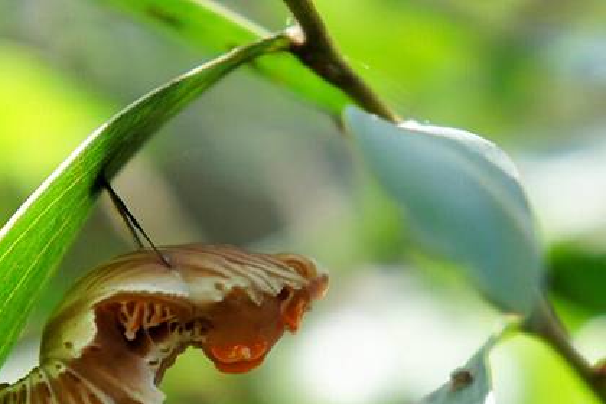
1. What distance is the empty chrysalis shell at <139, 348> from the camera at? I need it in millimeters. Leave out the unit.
178
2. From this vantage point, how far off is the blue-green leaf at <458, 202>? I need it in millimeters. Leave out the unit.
156
